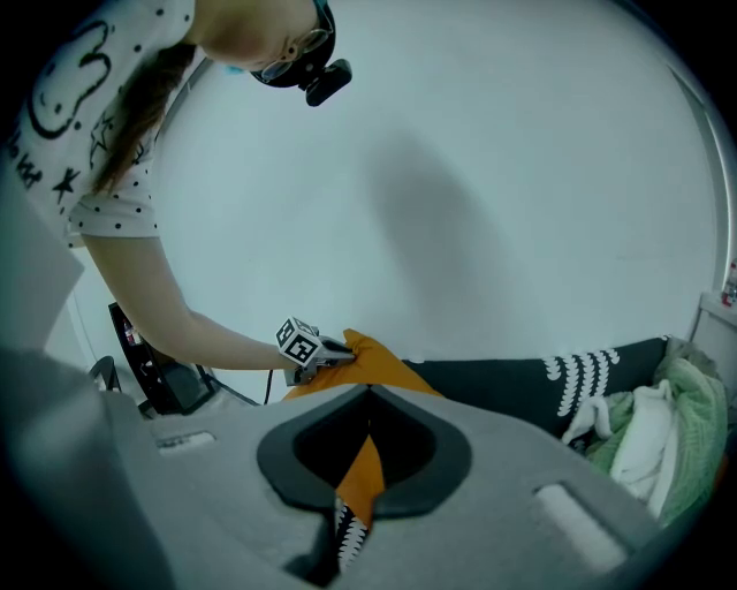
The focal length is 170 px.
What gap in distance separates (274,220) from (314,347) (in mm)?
456

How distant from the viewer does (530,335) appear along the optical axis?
1.195 ft

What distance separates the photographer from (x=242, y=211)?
55.7cm

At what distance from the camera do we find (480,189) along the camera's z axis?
1.066 feet

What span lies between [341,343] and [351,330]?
2.58 inches

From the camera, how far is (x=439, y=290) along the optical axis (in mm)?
421

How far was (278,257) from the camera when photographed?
0.55 metres

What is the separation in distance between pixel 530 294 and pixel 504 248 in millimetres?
136

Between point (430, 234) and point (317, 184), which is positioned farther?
point (317, 184)

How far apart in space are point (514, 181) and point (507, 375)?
476 mm

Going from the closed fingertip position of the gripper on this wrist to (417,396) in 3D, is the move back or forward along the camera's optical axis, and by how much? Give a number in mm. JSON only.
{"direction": "back", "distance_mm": 21}

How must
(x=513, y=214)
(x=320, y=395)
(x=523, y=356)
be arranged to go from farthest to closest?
(x=523, y=356), (x=513, y=214), (x=320, y=395)

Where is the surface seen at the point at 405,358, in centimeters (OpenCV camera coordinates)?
(10.5, 18.4, 49.7)

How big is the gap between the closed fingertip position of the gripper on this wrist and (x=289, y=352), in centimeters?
27.3

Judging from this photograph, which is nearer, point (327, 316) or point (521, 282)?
point (521, 282)

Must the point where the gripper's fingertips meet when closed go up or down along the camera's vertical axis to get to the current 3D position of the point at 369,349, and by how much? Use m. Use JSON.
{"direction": "down", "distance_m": 0.098}

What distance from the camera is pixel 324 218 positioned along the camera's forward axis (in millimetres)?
465

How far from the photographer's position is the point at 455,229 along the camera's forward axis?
371mm

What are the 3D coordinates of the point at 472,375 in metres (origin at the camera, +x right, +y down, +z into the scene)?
(0.267, 0.204, 0.396)

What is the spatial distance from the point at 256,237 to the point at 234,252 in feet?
0.58

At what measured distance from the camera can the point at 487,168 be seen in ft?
1.00

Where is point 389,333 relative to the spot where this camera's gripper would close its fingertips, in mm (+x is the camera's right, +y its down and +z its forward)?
(62, 52, 387)

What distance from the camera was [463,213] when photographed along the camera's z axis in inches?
13.95

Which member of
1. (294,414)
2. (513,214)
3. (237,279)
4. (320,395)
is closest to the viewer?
(294,414)

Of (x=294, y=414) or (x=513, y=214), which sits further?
(x=513, y=214)

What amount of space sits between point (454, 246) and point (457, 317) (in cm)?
18.1

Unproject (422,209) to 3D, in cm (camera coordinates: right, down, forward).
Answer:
(12.3, -21.1, 38.2)
